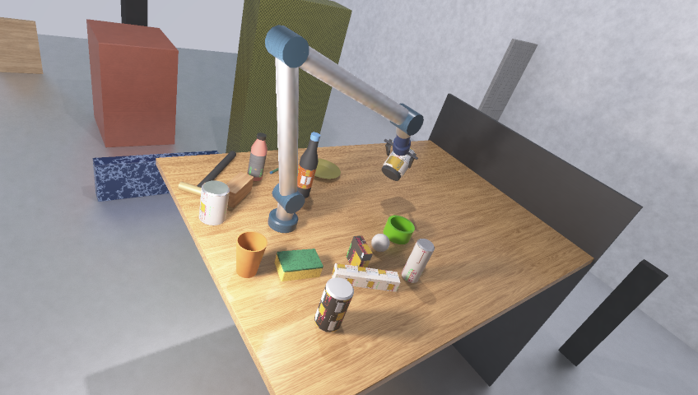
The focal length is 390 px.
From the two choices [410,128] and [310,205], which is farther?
[310,205]

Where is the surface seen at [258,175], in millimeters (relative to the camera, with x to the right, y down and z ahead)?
(-312, -75, 1332)

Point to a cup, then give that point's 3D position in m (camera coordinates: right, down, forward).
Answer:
(248, 257), at (-0.241, 0.145, 0.928)

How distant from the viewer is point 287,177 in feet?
3.450

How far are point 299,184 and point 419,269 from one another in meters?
0.488

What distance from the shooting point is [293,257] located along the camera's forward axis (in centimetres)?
102.4

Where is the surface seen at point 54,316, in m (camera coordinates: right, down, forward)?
(-1.294, 0.523, 1.707)

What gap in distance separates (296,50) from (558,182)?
1.300 meters

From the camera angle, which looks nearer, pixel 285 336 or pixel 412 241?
pixel 285 336

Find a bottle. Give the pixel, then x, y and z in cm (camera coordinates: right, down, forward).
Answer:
(308, 165), at (-13.3, -10.3, 126.3)

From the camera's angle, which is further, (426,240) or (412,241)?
(412,241)

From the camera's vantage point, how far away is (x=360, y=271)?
105.8 centimetres

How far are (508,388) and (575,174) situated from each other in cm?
121.7

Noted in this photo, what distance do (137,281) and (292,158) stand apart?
4.700 feet

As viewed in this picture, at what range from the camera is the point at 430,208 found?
1519 millimetres

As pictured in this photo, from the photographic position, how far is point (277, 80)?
0.876 metres

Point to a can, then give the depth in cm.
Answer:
(214, 202), 105.1 cm

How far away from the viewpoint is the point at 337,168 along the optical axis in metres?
1.548

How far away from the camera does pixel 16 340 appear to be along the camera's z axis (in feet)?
5.196

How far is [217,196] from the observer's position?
1042mm
